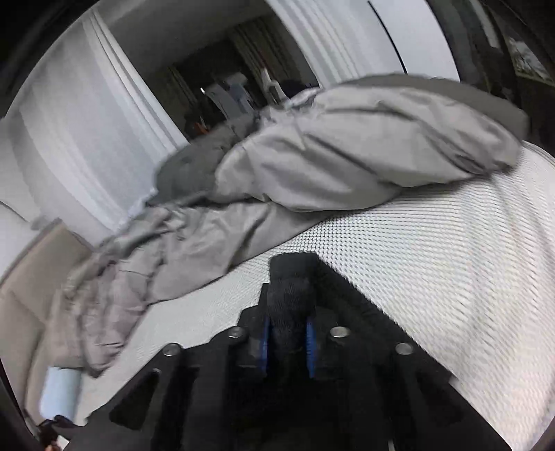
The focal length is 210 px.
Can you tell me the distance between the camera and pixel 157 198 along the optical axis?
2.305ft

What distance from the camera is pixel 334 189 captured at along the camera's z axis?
1.216 feet

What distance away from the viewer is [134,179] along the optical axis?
152.7 cm

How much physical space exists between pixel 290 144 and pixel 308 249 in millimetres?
202

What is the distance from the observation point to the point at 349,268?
12.68 inches

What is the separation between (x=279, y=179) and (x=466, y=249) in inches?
13.79

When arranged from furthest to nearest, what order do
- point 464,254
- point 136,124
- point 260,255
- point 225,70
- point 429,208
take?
point 225,70, point 136,124, point 260,255, point 429,208, point 464,254

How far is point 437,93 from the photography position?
24.0 centimetres

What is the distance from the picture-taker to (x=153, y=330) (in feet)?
1.575

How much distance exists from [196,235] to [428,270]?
513 mm

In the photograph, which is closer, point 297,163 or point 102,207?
point 297,163

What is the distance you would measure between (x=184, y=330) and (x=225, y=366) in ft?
1.471

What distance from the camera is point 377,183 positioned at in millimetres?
339

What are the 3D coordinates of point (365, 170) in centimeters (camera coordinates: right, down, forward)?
(13.4, -11.5, 33.1)

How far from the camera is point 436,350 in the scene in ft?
0.560

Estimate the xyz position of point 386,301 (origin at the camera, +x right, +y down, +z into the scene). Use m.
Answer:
(0.134, 0.085, 0.254)

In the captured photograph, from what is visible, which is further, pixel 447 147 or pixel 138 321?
pixel 138 321
